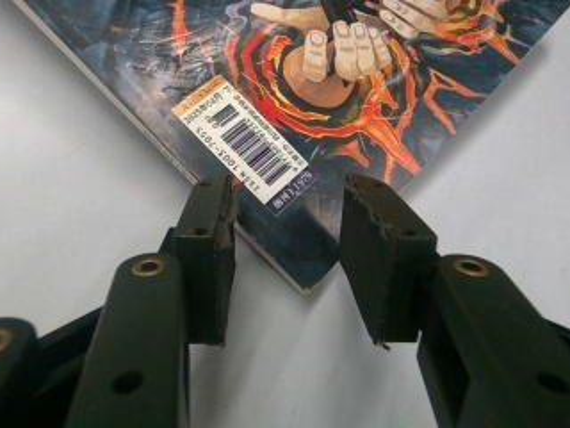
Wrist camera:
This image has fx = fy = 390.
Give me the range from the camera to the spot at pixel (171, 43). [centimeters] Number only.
11.5
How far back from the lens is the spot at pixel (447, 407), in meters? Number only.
0.067
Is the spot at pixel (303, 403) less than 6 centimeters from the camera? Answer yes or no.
No
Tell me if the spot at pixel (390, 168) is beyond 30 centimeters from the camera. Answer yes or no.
No
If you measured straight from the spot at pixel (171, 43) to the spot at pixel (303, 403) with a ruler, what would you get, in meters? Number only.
0.109
